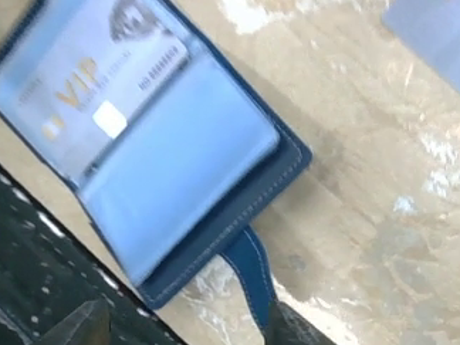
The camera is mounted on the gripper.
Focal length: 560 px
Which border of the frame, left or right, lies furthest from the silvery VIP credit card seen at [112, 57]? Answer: Right.
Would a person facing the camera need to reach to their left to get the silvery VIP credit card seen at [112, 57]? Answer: No.
